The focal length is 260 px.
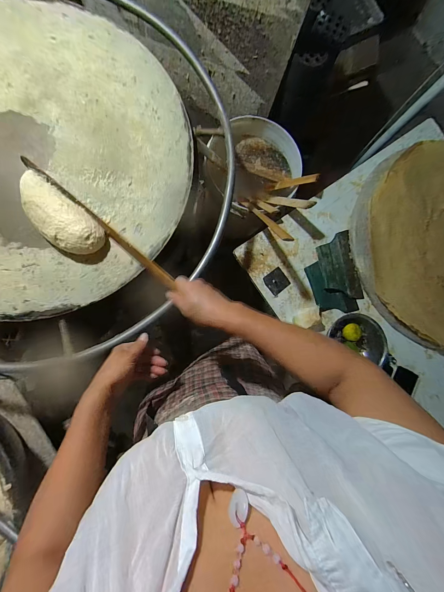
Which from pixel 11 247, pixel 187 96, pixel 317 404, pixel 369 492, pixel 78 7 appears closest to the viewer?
pixel 369 492

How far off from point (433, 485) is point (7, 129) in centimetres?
77.7

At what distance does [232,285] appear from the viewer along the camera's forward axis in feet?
3.534

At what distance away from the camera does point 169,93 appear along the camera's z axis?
53.2 centimetres

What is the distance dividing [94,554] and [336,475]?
20.0cm

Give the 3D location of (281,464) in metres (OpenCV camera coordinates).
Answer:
(0.051, 0.143, 0.219)

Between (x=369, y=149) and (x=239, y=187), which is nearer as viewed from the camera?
(x=239, y=187)

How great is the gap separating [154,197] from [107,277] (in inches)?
7.20

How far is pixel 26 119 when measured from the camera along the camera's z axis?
0.494 m

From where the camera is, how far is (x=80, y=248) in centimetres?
45.3

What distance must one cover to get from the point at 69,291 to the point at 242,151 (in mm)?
655

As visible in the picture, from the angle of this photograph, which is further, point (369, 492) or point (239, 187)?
point (239, 187)

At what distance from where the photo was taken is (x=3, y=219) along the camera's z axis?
1.563 ft

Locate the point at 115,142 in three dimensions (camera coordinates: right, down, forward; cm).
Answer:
(-21.0, -30.2, 50.8)

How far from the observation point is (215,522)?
210 millimetres

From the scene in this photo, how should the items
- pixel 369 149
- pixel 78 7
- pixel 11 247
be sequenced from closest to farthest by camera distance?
pixel 11 247, pixel 78 7, pixel 369 149

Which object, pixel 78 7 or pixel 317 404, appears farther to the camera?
pixel 78 7

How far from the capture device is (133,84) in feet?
1.725

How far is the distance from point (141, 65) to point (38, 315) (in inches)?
21.25

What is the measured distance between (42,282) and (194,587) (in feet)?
1.602

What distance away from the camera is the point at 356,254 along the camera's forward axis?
0.743m

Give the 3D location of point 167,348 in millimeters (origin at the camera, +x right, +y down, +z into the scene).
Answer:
(-272, 263, 1291)

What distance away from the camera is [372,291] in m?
0.728
